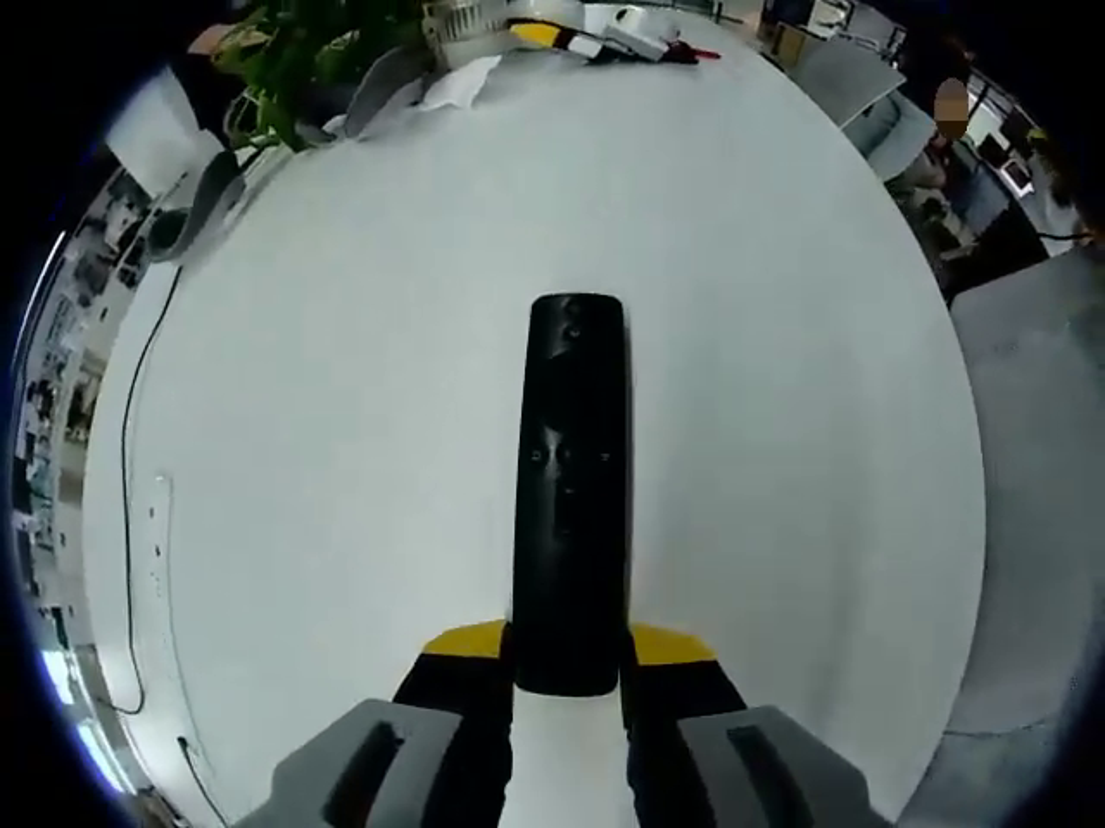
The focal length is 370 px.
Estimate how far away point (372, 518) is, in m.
0.136
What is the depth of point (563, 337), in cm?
12.6
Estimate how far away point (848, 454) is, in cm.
13.3
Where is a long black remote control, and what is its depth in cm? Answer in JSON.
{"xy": [570, 630], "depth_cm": 10.3}
